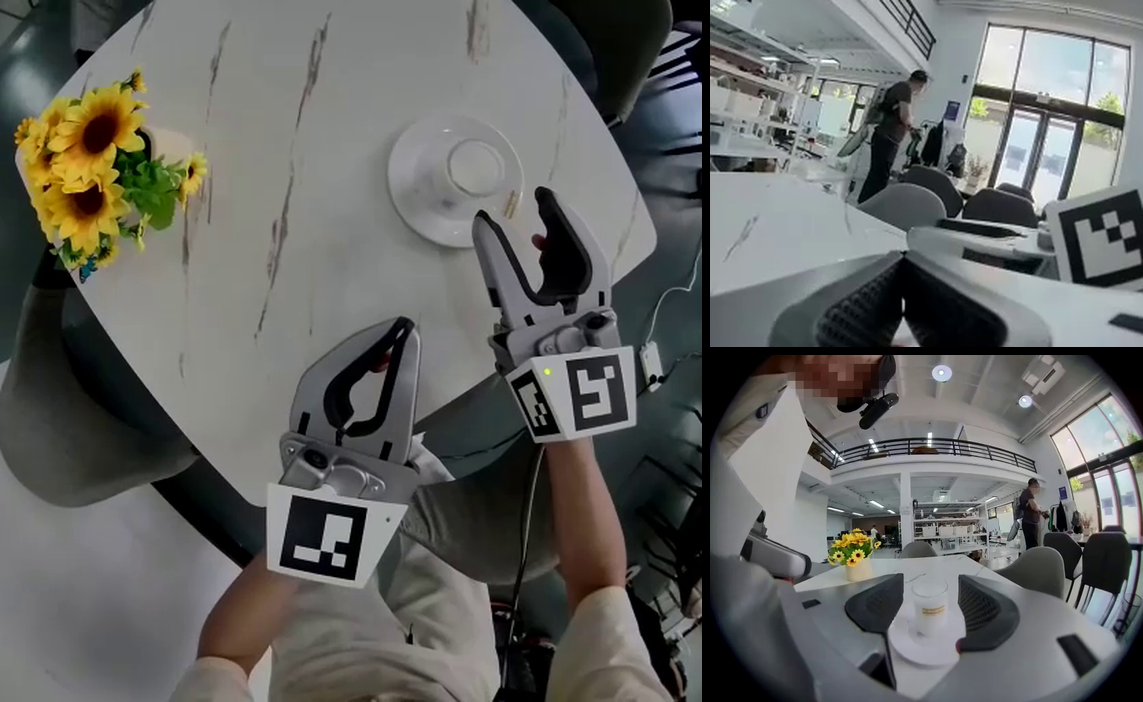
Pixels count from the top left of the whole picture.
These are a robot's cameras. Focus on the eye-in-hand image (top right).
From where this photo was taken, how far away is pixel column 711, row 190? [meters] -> Depth: 0.35 m.
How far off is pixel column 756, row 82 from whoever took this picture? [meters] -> It's about 1.99 m away.
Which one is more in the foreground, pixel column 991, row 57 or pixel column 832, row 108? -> Closer: pixel column 991, row 57
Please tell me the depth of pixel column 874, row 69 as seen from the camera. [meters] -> Estimated at 5.80 m.
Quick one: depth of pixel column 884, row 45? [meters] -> Roughly 3.42 m.
